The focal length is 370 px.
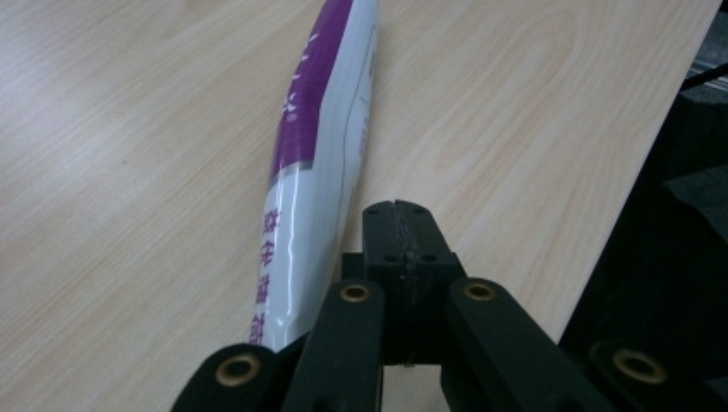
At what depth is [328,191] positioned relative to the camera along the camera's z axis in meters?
0.121

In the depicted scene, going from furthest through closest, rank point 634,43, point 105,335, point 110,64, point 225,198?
point 110,64, point 634,43, point 225,198, point 105,335

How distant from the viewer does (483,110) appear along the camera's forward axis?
0.543ft

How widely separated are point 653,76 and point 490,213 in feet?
0.365

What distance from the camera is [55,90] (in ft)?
0.636

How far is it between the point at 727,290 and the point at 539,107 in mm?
151

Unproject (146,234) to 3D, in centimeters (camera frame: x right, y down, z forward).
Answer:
(-8.4, 1.1, 14.5)

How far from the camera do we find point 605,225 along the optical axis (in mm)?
133

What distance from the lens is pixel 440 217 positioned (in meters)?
0.139

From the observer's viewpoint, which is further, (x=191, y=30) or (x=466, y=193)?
(x=191, y=30)

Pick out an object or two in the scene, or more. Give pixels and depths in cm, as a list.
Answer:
- tube (318, 146): 12.6 cm

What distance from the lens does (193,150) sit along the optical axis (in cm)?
16.5

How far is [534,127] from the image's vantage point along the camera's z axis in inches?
6.25

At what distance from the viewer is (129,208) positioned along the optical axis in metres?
0.152

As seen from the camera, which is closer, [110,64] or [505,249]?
[505,249]

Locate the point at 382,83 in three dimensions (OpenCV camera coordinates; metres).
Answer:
(0.010, -0.058, 0.178)

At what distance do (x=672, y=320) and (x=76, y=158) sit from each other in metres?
0.306

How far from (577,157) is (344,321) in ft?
0.428
